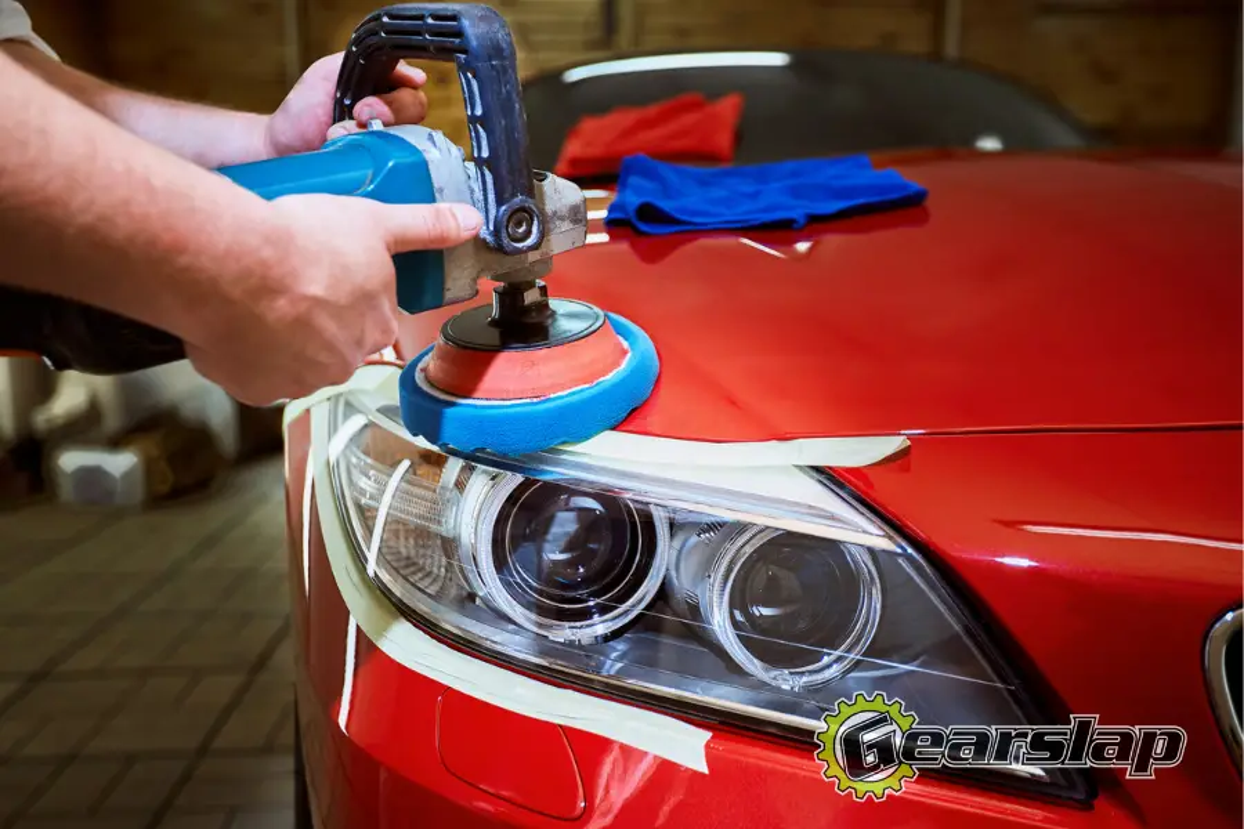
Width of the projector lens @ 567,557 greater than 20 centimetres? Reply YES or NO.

NO

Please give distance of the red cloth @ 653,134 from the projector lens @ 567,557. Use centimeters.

It's about 108.6 centimetres.

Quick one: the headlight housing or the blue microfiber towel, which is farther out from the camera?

It's the blue microfiber towel.

